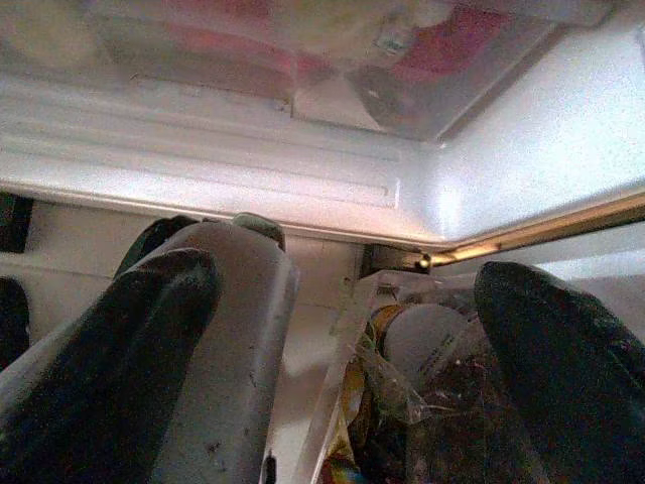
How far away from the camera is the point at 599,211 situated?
0.249m

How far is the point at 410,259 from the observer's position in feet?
1.692

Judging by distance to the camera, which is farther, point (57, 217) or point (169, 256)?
point (57, 217)

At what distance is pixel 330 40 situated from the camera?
1.165 feet

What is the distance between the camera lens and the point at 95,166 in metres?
0.465

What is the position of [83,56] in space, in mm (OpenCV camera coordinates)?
(-252, -191, 427)

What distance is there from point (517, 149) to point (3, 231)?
0.591 metres

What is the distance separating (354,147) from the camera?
497 millimetres

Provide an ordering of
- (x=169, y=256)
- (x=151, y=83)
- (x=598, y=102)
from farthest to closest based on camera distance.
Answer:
(x=151, y=83), (x=598, y=102), (x=169, y=256)

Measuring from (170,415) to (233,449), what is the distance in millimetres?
26

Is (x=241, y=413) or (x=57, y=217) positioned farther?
(x=57, y=217)

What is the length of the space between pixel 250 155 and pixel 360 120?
137 mm

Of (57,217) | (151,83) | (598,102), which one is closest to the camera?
(598,102)

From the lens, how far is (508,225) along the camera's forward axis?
0.357 m

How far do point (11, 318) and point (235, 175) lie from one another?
337 millimetres

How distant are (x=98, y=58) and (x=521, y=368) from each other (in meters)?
0.491

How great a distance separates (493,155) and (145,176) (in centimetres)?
37.5

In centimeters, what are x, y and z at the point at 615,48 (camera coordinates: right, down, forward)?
(17.3, -11.2, 24.1)

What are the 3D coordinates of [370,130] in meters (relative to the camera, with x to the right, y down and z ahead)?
(0.057, -0.131, 0.496)

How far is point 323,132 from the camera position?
492mm

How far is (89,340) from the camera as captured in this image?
61mm

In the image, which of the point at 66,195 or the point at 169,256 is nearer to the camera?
the point at 169,256

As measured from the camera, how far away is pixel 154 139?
47.2 cm
